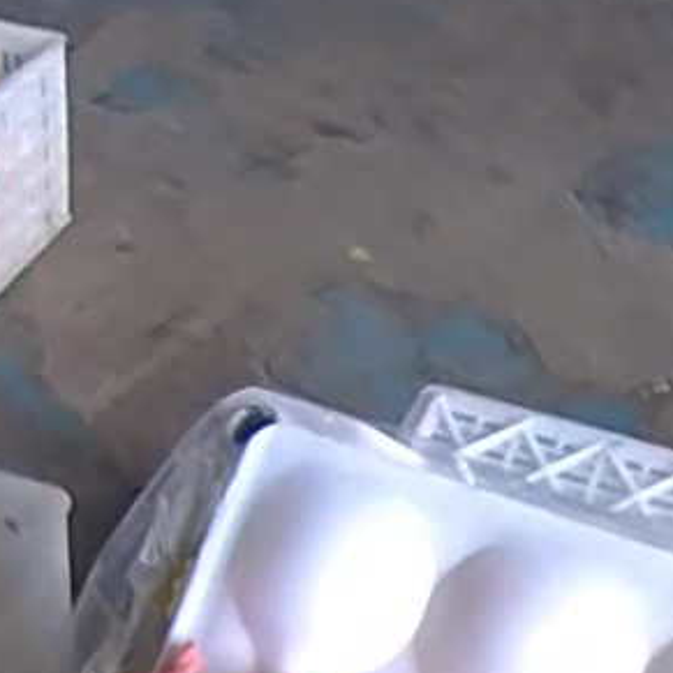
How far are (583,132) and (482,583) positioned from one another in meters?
1.515

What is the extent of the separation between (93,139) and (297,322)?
0.417 m

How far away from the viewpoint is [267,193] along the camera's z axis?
1.796 m

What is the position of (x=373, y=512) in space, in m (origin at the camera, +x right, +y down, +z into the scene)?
(0.014, 0.070, 0.524)

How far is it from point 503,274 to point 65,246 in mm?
548

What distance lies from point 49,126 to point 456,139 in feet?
1.976

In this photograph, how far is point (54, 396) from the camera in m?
1.442

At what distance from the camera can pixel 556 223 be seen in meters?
1.760

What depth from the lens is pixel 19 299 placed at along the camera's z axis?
1.593 meters

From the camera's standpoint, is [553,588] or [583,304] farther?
[583,304]

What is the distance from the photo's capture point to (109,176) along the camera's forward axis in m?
1.769

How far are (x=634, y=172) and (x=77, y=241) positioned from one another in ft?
2.706

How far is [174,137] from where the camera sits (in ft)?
6.052

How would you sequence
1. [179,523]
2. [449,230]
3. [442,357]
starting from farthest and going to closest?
1. [449,230]
2. [442,357]
3. [179,523]

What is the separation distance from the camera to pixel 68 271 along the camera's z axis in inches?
63.80

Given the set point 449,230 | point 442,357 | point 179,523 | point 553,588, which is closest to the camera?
point 553,588

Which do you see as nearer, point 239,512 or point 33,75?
point 239,512

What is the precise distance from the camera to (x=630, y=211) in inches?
73.05

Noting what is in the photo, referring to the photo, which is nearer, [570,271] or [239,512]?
[239,512]

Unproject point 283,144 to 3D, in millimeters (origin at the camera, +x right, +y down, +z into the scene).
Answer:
(-79, -274, 1919)

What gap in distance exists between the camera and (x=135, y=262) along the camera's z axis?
1.640 m

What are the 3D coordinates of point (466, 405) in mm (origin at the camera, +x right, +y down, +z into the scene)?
(100, 55, 1060)

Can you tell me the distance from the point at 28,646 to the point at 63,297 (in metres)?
0.829
